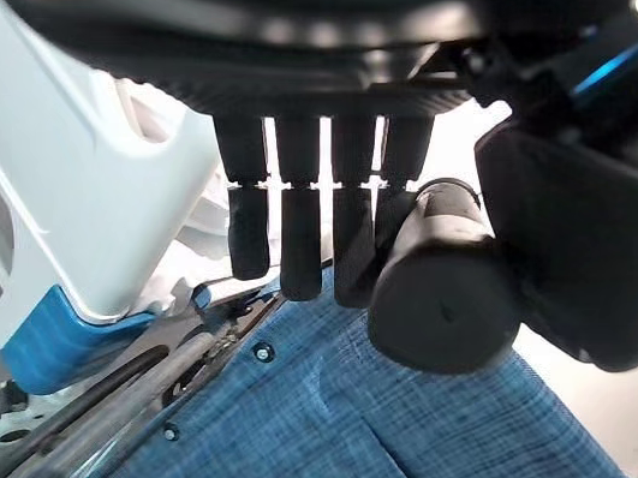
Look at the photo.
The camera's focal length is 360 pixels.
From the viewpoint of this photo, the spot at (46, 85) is 26.2 cm away.
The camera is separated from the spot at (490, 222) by 7.4 cm.
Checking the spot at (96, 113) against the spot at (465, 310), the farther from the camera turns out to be the spot at (96, 113).
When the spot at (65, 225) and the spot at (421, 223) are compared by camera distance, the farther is the spot at (65, 225).
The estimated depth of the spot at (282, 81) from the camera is 6.5 cm.
